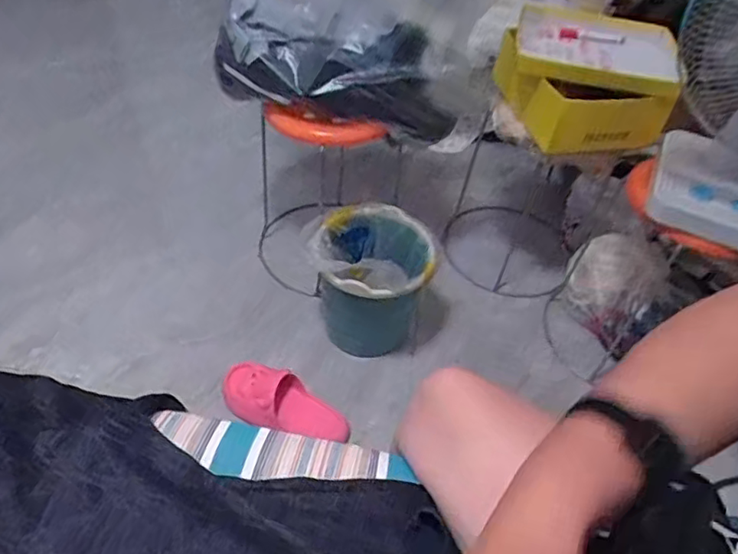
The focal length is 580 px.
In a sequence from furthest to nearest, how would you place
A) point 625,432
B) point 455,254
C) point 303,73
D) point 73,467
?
1. point 455,254
2. point 303,73
3. point 73,467
4. point 625,432

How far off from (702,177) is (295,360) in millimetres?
927

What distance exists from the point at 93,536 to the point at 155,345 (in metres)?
0.797

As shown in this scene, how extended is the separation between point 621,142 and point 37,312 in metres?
1.336

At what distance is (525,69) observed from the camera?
4.135 feet

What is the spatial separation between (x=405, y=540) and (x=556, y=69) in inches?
45.37

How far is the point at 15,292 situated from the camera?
1295 mm

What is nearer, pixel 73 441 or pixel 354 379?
pixel 73 441

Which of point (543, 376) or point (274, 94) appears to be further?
point (543, 376)

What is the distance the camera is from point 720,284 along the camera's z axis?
1520 mm

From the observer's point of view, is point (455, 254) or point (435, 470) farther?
point (455, 254)

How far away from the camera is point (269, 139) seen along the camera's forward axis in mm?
1721

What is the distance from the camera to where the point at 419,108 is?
3.915 ft

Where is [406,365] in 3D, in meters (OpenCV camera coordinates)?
(0.084, 0.195, 1.279)

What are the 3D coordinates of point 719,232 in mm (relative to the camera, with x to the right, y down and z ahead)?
(659, -84, 1091)

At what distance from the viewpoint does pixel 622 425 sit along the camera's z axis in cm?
31.8

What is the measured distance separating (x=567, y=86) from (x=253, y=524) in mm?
1109

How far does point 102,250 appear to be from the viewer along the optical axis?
1.367 meters

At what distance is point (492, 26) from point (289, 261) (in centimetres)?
113.9

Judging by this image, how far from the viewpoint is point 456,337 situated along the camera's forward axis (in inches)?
52.11

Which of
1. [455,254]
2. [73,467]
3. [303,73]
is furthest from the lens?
[455,254]

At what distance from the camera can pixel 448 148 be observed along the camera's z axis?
6.432ft

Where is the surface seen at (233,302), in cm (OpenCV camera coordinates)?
(-31.9, 6.0, 136.2)
